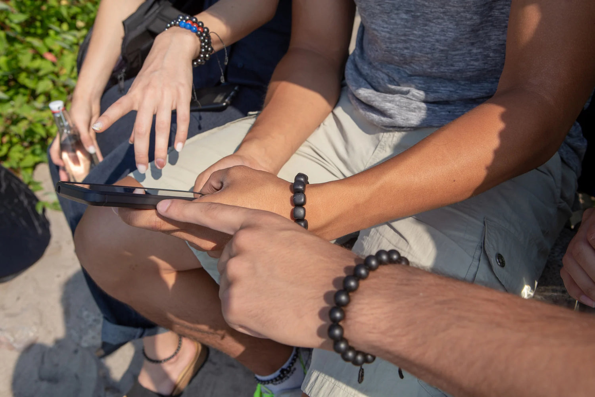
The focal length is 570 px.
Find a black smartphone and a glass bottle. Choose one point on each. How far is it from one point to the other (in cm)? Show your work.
Black smartphone: at (120, 195), depth ≈ 44.0 cm
Glass bottle: at (71, 145), depth ≈ 73.6 cm
Gap in the image plane ≈ 16.8 cm
Depth gap = 73.6 - 44.0 = 29.6 cm
Distance = sqrt(gap in the image plane^2 + depth gap^2) = sqrt(16.8^2 + 29.6^2) = 34.0 cm
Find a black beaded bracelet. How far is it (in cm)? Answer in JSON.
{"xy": [344, 300], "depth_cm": 38.3}
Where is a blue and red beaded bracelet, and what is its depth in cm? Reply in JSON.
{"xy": [199, 33], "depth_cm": 62.6}
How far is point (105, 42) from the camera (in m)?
0.725
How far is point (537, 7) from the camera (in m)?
0.459
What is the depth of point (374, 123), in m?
0.594
